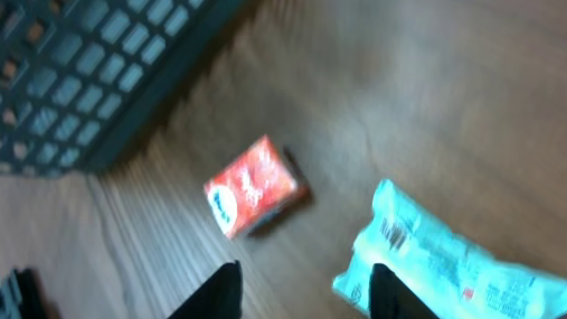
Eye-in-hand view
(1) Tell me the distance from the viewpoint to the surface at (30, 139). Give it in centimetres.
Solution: The camera is 33.5 cm from the surface at (30, 139).
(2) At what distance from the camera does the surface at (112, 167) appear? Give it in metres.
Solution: Somewhere near 0.419 m.
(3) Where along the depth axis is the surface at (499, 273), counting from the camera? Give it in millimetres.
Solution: I'd say 194 mm.
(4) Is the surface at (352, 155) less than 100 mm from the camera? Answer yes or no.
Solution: no
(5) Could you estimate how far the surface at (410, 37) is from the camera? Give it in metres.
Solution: Estimated at 0.284 m.
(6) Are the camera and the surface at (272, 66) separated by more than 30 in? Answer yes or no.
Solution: no
